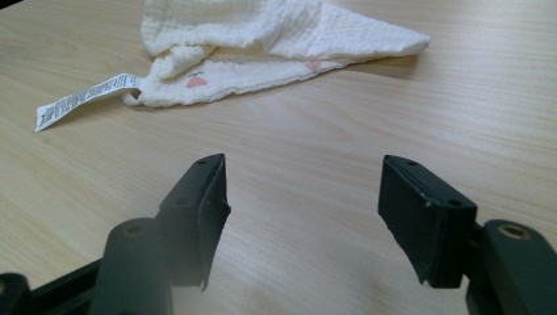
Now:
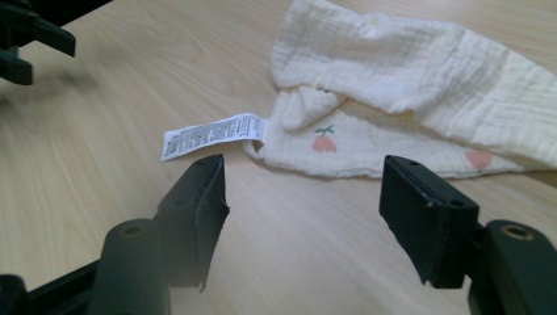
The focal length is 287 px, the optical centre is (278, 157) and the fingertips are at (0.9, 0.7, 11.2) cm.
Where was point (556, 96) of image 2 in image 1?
[352, 20]
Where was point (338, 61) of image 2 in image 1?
[200, 25]
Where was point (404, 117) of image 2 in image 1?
[258, 54]
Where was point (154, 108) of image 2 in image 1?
[22, 96]
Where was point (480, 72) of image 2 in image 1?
[304, 14]
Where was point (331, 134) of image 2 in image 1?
[202, 74]
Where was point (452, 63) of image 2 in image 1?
[283, 9]
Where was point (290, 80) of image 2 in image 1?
[162, 45]
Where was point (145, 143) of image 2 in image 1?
[14, 124]
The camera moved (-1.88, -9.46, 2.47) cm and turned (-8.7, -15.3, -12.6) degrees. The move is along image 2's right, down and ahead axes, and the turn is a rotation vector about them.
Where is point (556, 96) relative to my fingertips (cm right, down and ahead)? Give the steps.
Match in image 1: (352, 20)
Lens distortion: small
Without the rotation = (352, 20) rotated by (8.7, 15.3, 12.6) degrees = (496, -28)
Parallax in y = -28 - 96 = -124 px
Pixels from centre = -28 - 157 = -185 px
Depth = (focal length * move down - pixels from centre * move ahead) / parallax = (287 * (-9.46) - (-185) * 2.47) / (-124) = (-2715.02 - (-456.95)) / (-124) = -2258.07 / (-124) = 18.2 cm
Right of the camera: about 17.8 cm
Down from the camera: about -3.9 cm
From the fingertips = (right, down, depth) - fingertips = (17.8, -3.9, 18.2) - (0.9, 0.7, 11.2) = (16.9, -4.6, 7.0) cm
Between the fingers? no
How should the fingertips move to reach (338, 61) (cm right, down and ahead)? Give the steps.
Match in image 1: (200, 25)
Lens distortion: small
Without the rotation = (200, 25) rotated by (8.7, 15.3, 12.6) degrees = (312, -35)
Parallax in y = -35 - 61 = -96 px
Pixels from centre = -35 - 157 = -192 px
Depth = (focal length * move down - pixels from centre * move ahead) / parallax = (287 * (-9.46) - (-192) * 2.47) / (-96) = (-2715.02 - (-474.24)) / (-96) = -2240.78 / (-96) = 23.3 cm
Right of the camera = (x - centre x) * depth / focal length = (338 - 278) * 23.3 / 287 = 4.9 cm
Down from the camera = (y - centre y) * depth / focal length = (61 - 157) * 23.3 / 287 = -7.8 cm
From the fingertips = (right, down, depth) - fingertips = (4.9, -7.8, 23.3) - (0.9, 0.7, 11.2) = (4.0, -8.5, 12.1) cm
Between the fingers? no
